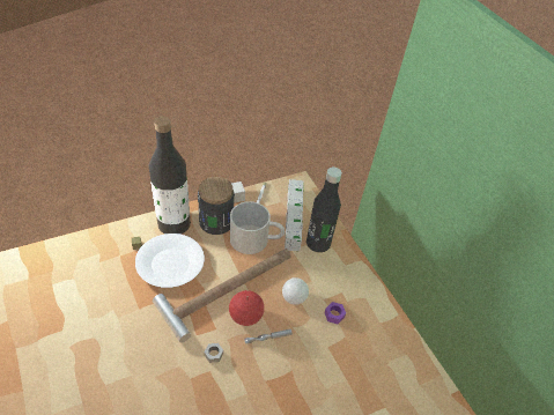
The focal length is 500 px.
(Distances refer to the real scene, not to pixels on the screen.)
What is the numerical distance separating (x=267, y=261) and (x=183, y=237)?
203 mm

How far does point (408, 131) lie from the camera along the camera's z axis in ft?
4.222

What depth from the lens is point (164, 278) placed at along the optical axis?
1089 mm

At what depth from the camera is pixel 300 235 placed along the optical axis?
3.765 feet

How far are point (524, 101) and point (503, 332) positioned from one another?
0.543 metres

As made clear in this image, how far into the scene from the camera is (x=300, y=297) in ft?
3.398

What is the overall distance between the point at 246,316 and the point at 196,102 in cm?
207.9

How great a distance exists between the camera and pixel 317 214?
1088 millimetres

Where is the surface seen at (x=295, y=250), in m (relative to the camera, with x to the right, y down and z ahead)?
(0.043, 0.100, 1.168)

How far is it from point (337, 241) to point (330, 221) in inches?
4.84

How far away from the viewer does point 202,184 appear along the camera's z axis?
44.32 inches

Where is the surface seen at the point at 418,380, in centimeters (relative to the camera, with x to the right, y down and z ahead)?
(28.0, 34.5, 97.2)

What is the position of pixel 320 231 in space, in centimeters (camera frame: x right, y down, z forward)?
(9.8, 5.5, 111.9)

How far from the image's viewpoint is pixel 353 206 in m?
2.410

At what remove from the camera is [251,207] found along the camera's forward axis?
1164 millimetres

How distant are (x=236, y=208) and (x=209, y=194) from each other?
74mm

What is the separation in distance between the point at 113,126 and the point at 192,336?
6.282 ft

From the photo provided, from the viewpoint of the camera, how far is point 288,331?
1.013 m
